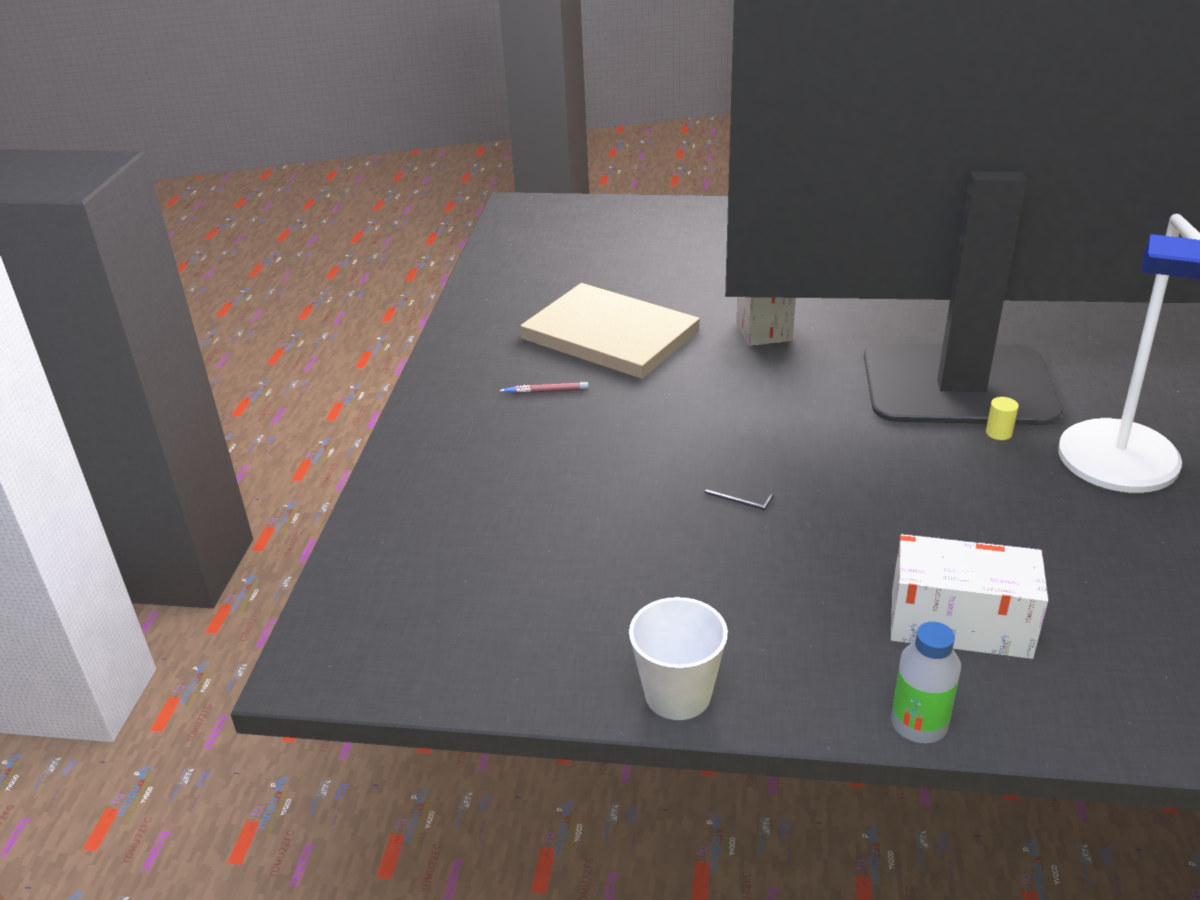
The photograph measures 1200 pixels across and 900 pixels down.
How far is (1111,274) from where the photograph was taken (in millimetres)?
1312

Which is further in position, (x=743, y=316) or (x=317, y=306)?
(x=317, y=306)

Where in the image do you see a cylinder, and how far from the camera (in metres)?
(1002, 418), 1.309 metres

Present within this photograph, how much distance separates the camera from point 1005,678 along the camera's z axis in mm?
1033

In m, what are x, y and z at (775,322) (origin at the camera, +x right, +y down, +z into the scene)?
(0.229, -0.166, 1.501)

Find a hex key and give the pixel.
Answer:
[741, 501]

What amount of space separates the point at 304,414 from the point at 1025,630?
201.3 cm

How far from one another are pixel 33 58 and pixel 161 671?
247.2 centimetres

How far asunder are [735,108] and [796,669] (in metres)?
0.602

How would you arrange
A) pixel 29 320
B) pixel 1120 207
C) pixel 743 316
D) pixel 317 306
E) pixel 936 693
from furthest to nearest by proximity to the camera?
pixel 317 306 > pixel 29 320 > pixel 743 316 > pixel 1120 207 > pixel 936 693

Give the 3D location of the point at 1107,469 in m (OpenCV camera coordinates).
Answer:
(0.549, 0.021, 1.245)

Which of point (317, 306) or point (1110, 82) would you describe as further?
point (317, 306)

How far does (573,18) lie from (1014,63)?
181.8cm

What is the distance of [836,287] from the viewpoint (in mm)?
1356

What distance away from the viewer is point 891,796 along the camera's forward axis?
5.848 ft

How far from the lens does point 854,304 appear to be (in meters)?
1.596

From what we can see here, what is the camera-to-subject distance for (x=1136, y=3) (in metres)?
1.141

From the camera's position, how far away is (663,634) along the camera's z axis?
1.031 meters

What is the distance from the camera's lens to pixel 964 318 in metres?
1.334
